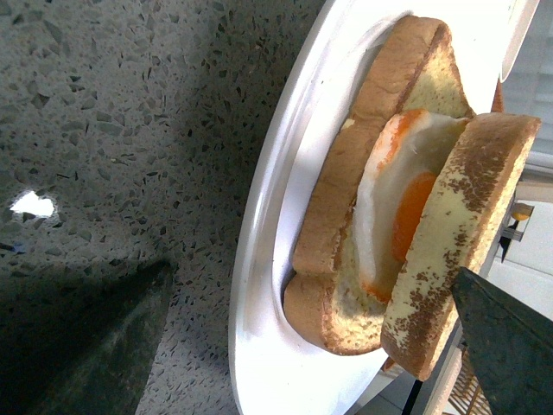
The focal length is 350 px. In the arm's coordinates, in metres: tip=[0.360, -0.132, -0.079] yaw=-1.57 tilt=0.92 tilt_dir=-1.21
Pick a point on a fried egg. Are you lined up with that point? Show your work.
Fried egg: pixel (406, 199)
Spot straight below the gripper: (235, 250)
Offset right in the image ≈ 0.042 m
Offset up in the image ≈ 0.019 m
Image right, in the arm's axes = (cos(yaw), sin(yaw)) = (cos(-1.57), sin(-1.57)) = (0.001, -1.000)
Image up, in the arm's axes = (-sin(yaw), cos(yaw)) = (1.000, 0.001)
Move = offset right · image right + offset up · image up = 0.042 · (0.001, -1.000) + 0.019 · (1.000, 0.001) = (0.019, -0.042) m
New position = tip + move = (0.360, -0.132) + (0.019, -0.042) = (0.379, -0.174) m
Distance to move = √(0.019² + (-0.042)²) = 0.046 m
Lined up (within 0.02 m)? 0.046 ≥ 0.02, so no
